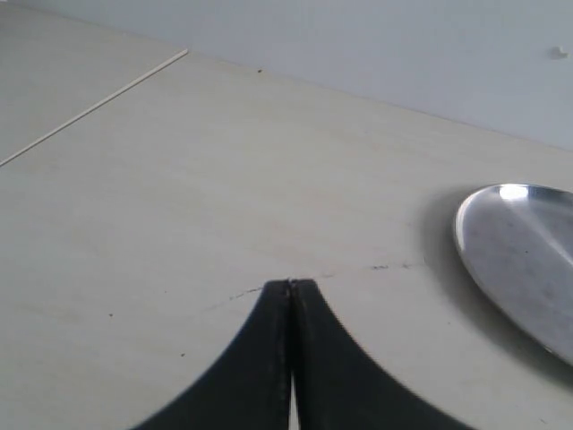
**Question:** After going 170 millimeters forward, am I still short of the plate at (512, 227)?
Options: No | Yes
**Answer:** Yes

**Question:** What side-to-side motion aligns the claw with the plate?
Options: right: 229 millimeters | left: 229 millimeters
**Answer:** right: 229 millimeters

